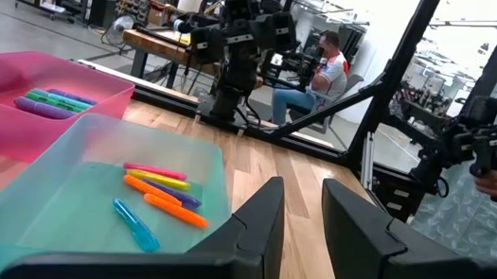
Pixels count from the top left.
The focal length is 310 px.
Seen from the wrist camera, the pink bin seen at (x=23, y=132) is offset from the fingertips by 313 millimeters left.
The z-distance from the camera to the pink bin is 356 millimeters.
